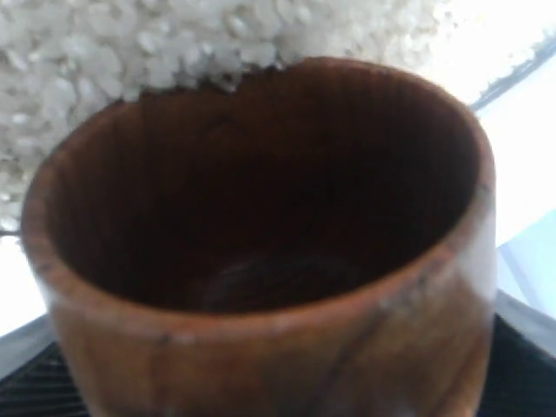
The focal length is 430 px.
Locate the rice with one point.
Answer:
(129, 43)

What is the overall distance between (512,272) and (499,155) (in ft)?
1.333

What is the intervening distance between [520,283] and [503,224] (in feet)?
0.856

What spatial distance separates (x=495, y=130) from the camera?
22.0 centimetres

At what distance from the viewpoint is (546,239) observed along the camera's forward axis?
1.806 ft

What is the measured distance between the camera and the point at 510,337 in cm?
7.4

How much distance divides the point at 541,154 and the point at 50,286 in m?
0.294

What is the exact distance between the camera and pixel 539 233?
0.557 metres

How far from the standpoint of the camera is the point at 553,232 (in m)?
0.545

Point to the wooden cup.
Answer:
(261, 347)

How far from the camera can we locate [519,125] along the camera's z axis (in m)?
0.228

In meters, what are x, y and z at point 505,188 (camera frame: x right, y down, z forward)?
(0.159, -0.002, 0.302)

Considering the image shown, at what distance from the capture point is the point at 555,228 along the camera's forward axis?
1.786 feet

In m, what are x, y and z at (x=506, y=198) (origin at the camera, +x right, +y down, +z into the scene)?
(0.170, 0.006, 0.320)

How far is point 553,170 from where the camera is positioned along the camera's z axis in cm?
30.8
